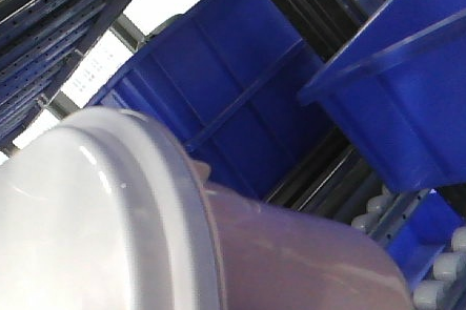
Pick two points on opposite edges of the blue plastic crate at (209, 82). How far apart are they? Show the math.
Real span: about 30.1 cm
Opposite edges: (161, 34), (293, 166)
Apparent span = sqrt((293 - 161)^2 + (166 - 34)^2) = 187 px
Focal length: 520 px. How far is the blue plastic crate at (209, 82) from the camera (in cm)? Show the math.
Distance = focal length * real span / apparent span = 520 * 30.1 / 187 = 83.7 cm
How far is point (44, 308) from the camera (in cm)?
13.4
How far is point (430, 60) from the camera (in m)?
0.465
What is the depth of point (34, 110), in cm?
161.6
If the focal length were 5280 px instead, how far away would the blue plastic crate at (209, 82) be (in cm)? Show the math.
Distance = focal length * real span / apparent span = 5280 * 30.1 / 187 = 849.9 cm
